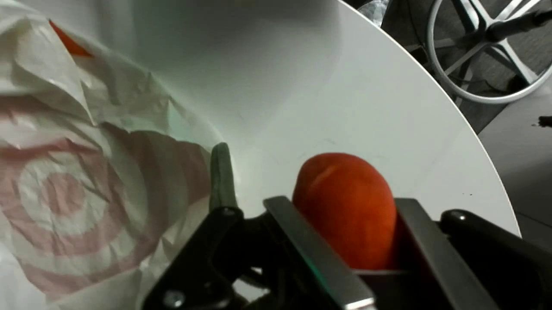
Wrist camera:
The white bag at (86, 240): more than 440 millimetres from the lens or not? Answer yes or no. No.
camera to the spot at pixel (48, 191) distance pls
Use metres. About 0.323 metres.
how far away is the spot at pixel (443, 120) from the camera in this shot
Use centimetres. About 31.2 centimetres.
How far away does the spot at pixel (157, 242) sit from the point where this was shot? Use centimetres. About 33.3 centimetres.
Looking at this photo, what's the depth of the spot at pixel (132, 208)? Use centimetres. About 32.8 centimetres.
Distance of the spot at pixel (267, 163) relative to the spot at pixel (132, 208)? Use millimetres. About 147 millimetres.
